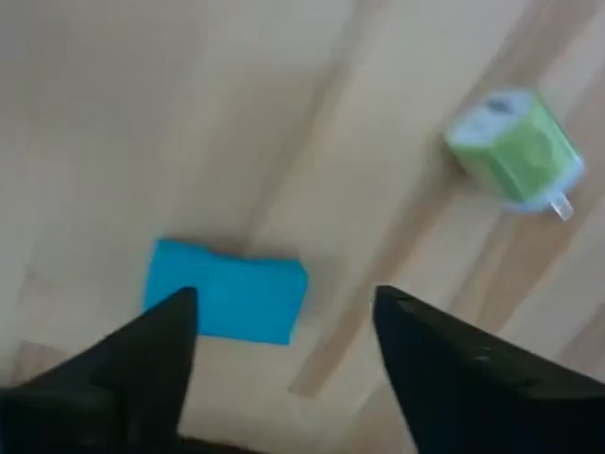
Query: In a left-right flipped copy of this image, is the gripper to the right or left of the green-and-white block located at column 513, row 146?
Result: right
Query: To widen the gap between the green-and-white block located at column 513, row 146 and the teal block located at column 226, row 291 by moving only the green-and-white block located at column 513, row 146, should it be shoved right or left in the image?
Result: right
